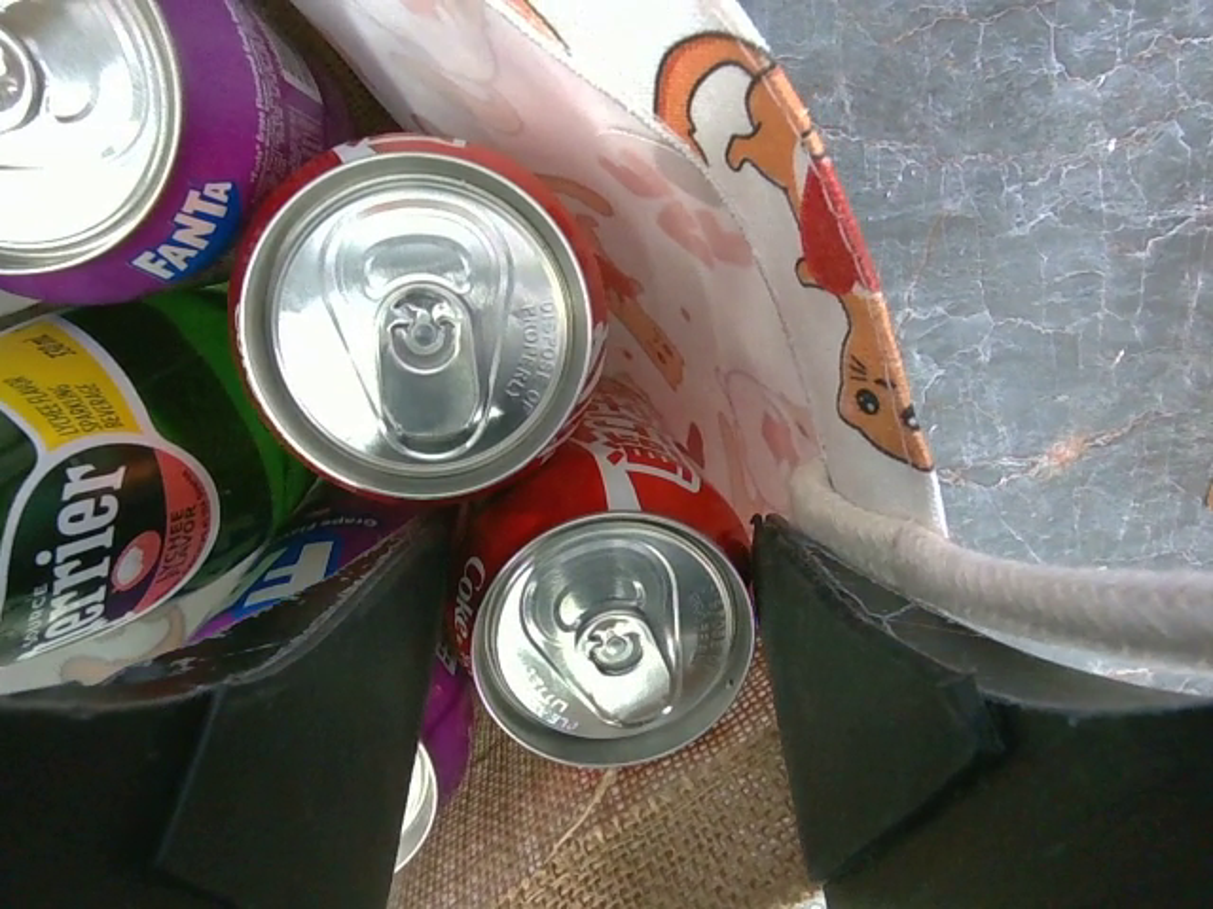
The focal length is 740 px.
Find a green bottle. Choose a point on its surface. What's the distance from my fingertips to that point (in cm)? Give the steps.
Where the fingertips would meet: pixel (597, 540), depth ≈ 14.9 cm
Green bottle: pixel (144, 478), depth ≈ 11.5 cm
Forward = object depth - fingertip depth = 11.5 - 14.9 = -3.4 cm
Right of the fingertips ≈ -7.1 cm
Down from the fingertips ≈ -1.4 cm
Distance = sqrt(forward^2 + right^2 + down^2) = sqrt((-3.4)^2 + (-7.1)^2 + (-1.4)^2) = 8.0 cm
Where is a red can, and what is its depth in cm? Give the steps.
Pixel: (419, 303)
Edge pixels: (232, 300), (604, 337)
Size in pixels = sqrt((604 - 232)^2 + (337 - 300)^2) = 374 px
Real size ≈ 5.6 cm
Depth = focal length * real size / size in pixels = 740 * 5.6 / 374 = 11.1 cm
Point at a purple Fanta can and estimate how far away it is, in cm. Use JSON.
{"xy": [154, 114], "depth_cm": 10.6}
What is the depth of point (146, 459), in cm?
11.6
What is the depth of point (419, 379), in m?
0.116
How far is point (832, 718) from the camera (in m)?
0.098
